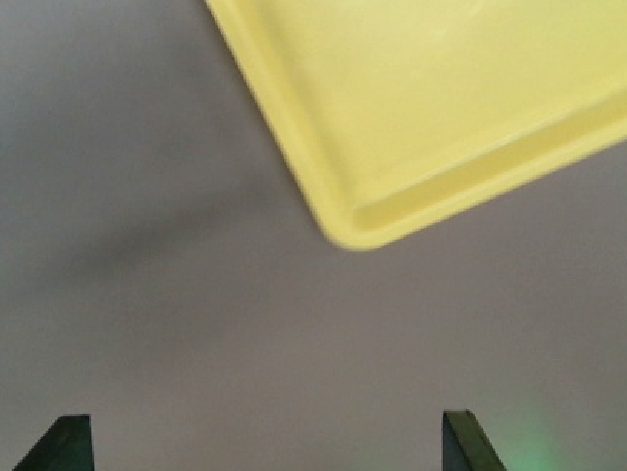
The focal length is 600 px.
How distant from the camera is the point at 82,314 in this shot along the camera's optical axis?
1.646ft

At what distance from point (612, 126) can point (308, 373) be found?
33.0cm

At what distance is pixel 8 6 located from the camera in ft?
1.25

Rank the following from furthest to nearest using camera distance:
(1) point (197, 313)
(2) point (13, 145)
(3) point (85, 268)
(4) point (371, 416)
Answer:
(4) point (371, 416), (1) point (197, 313), (3) point (85, 268), (2) point (13, 145)

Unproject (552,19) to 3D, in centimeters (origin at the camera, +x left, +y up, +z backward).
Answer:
(-17.3, 15.6, -42.3)

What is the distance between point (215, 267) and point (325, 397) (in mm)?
177

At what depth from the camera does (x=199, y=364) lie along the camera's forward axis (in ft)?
1.77

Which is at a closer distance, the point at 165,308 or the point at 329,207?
the point at 329,207

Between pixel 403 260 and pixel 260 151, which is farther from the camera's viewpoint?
pixel 403 260

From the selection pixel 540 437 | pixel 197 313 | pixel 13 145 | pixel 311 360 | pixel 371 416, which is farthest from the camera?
pixel 540 437

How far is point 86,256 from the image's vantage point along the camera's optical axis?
476 millimetres

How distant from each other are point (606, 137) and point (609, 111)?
0.02 meters

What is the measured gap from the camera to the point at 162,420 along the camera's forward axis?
56.7cm

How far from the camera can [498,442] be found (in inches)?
24.78

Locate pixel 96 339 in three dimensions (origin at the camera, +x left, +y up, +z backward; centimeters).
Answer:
(18.8, -8.9, -51.5)

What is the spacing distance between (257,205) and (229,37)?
0.14m

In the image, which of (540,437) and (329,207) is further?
(540,437)

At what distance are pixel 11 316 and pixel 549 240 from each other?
0.46 meters

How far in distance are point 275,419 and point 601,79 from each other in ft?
1.35

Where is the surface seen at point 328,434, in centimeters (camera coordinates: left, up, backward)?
(-1.4, -19.7, -59.8)

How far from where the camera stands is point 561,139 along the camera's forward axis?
1.482ft

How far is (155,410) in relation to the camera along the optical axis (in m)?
0.56

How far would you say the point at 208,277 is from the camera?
49.7 centimetres
